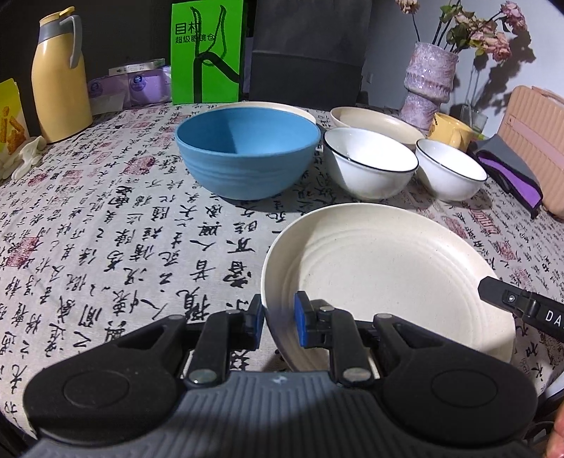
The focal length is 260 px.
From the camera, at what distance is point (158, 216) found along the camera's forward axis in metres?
0.258

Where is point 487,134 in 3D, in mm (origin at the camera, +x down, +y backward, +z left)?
(-372, -698, -767)

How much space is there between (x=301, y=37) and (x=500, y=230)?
56.7 cm

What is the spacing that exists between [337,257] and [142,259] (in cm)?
17.1

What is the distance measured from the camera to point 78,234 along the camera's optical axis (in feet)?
0.741

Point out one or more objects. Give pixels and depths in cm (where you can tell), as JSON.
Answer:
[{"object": "green bag", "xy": [207, 53], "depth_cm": 51.2}, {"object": "tablecloth", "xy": [105, 246], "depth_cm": 21.9}, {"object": "cream plate", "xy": [387, 278], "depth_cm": 20.5}, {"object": "blue bowl", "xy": [248, 151]}, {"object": "yellow jug", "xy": [57, 76]}]

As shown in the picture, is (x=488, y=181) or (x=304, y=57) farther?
(x=304, y=57)

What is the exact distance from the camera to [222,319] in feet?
0.306

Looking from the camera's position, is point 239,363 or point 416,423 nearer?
point 416,423

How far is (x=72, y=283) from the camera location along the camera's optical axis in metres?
0.181

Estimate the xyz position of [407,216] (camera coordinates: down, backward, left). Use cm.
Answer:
(-1.8, -23.4, -12.3)

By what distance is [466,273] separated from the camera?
0.197 meters

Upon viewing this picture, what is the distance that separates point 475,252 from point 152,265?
0.960 ft

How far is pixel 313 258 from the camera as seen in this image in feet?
0.685

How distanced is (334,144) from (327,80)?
343mm

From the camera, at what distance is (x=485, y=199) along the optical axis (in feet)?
1.197

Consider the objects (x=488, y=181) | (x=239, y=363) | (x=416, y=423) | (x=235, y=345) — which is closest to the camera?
(x=416, y=423)

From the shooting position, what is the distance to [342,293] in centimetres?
19.2
